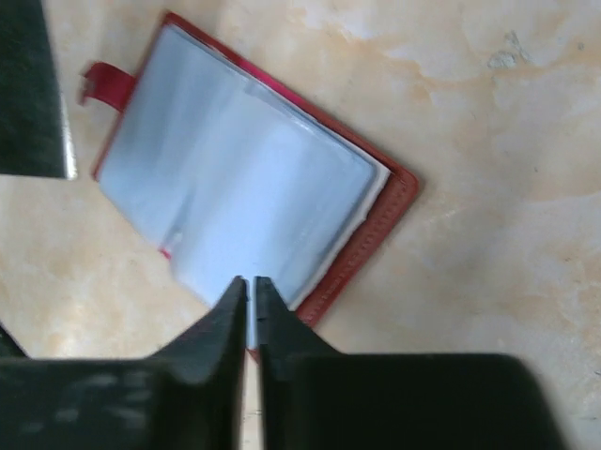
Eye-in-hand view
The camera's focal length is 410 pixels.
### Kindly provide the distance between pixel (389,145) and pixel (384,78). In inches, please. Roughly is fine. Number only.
1

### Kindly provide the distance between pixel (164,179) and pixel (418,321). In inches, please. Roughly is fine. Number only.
5

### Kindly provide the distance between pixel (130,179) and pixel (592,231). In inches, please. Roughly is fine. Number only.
8

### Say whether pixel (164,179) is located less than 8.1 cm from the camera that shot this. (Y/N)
N

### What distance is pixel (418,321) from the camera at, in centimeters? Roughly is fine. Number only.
15

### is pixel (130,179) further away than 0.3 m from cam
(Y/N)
N

